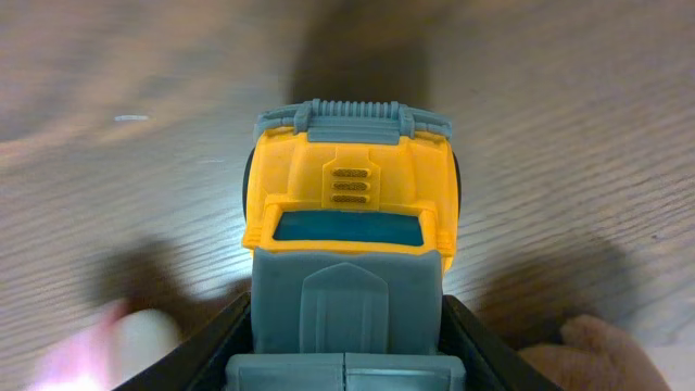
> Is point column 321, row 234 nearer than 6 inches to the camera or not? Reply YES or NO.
YES
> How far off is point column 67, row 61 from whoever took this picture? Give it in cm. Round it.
It's roughly 13 centimetres from the lens.
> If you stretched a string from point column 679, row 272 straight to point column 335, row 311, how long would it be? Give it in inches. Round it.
7 inches or so.
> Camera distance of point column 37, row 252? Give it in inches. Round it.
7 inches.
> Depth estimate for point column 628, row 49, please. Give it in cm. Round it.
I'd say 13 centimetres.
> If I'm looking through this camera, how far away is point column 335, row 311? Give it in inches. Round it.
I'd estimate 3 inches.
